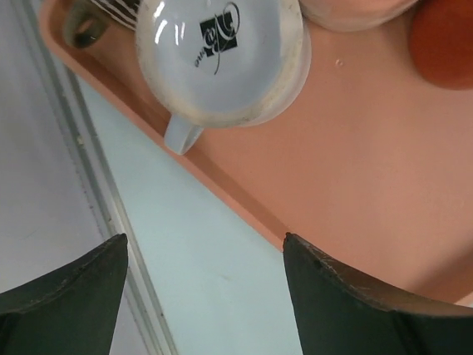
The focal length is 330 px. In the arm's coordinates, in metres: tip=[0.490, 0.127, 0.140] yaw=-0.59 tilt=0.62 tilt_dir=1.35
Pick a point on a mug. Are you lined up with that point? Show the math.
Mug: at (226, 64)
Where the gripper would land if it went straight down: (237, 184)
Offset right in the picture ~ 0.008 m (as if seen from straight overhead; perspective puts the point's pixel left of the landing spot)
Offset up in the picture ~ 0.074 m
Picture right, in the arm's axes = (cos(yaw), sin(yaw)) = (cos(-0.59), sin(-0.59)) = (0.831, -0.556)
Picture up, in the arm's axes = (-sin(yaw), cos(yaw)) = (0.556, 0.831)
Move = offset right * picture right + offset up * picture up = 0.008 * (0.831, -0.556) + 0.074 * (0.556, 0.831) = (0.048, 0.057) m
New position = tip + move = (0.490, 0.127) + (0.048, 0.057) = (0.538, 0.184) m
Length of the move = sqrt(0.048**2 + 0.057**2) = 0.075 m
Lined up (within 0.02 m)? 0.075 >= 0.02, so no
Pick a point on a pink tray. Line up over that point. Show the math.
Pink tray: at (361, 170)
Where the gripper would land if it went straight down: (237, 184)
Offset right in the picture ~ 0.084 m
Offset up in the picture ~ 0.014 m
Picture right, in the arm's axes = (cos(yaw), sin(yaw)) = (cos(-0.59), sin(-0.59)) = (0.831, -0.556)
Picture up, in the arm's axes = (-sin(yaw), cos(yaw)) = (0.556, 0.831)
Move = offset right * picture right + offset up * picture up = 0.084 * (0.831, -0.556) + 0.014 * (0.556, 0.831) = (0.078, -0.035) m
New position = tip + move = (0.490, 0.127) + (0.078, -0.035) = (0.568, 0.092) m
Length of the move = sqrt(0.078**2 + (-0.035)**2) = 0.085 m
Lined up already (within 0.02 m)? 0.085 >= 0.02, so no
